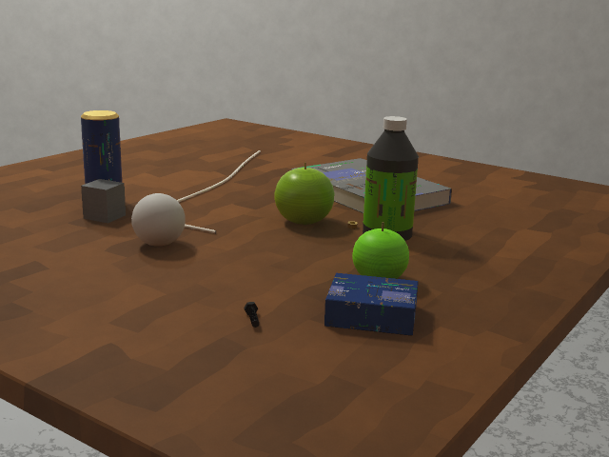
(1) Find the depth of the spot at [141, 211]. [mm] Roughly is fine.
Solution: 949 millimetres.
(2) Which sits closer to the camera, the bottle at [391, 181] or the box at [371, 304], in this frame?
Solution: the box
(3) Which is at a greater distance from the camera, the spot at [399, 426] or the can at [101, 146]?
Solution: The can at [101, 146], it's more distant.
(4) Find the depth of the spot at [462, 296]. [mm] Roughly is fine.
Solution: That's 861 millimetres.
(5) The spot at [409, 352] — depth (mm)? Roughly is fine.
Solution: About 733 millimetres from the camera.
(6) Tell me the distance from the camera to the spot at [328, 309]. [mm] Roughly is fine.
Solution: 773 millimetres from the camera.
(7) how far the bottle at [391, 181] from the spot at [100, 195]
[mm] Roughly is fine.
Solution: Close to 394 millimetres.
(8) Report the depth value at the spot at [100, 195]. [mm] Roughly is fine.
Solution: Close to 1052 millimetres.
